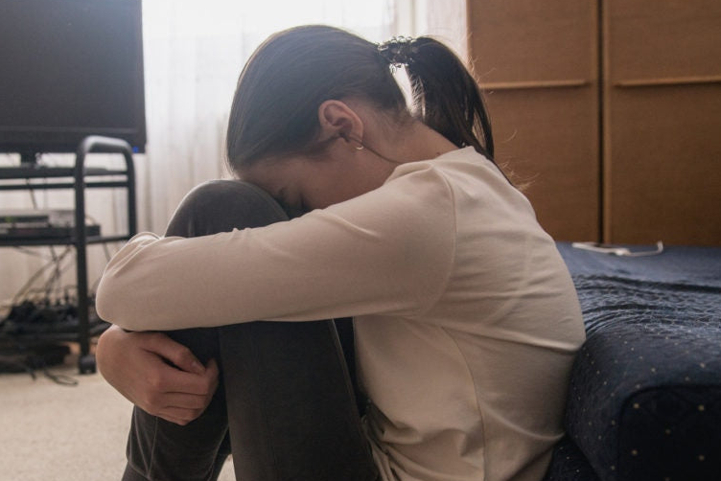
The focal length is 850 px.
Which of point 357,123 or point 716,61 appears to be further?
point 716,61

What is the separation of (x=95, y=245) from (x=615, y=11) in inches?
77.9

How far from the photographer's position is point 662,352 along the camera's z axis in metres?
0.65

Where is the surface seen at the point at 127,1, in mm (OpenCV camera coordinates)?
(-740, -757, 2683)

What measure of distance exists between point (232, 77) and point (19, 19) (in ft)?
2.73

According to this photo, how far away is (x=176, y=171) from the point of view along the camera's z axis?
3.15 metres

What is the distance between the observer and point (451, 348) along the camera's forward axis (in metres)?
0.76

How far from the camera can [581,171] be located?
2.49 metres

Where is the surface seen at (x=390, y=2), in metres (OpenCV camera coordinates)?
(0.10, -0.83, 3.05)

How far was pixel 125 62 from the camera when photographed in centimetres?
268

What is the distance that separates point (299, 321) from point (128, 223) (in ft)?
6.91

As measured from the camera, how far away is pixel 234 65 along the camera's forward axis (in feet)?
10.2

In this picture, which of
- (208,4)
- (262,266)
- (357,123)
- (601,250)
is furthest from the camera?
(208,4)

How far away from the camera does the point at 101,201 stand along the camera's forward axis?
10.5ft

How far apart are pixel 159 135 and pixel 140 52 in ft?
1.59

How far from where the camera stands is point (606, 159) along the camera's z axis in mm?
2480

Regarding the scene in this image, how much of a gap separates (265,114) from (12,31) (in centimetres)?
198

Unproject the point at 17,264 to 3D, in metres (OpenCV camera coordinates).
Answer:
(-1.34, 0.09, 3.21)

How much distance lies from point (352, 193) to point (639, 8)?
1.85 meters

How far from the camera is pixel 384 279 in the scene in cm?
71

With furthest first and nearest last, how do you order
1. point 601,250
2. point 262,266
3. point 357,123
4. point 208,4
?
point 208,4
point 601,250
point 357,123
point 262,266
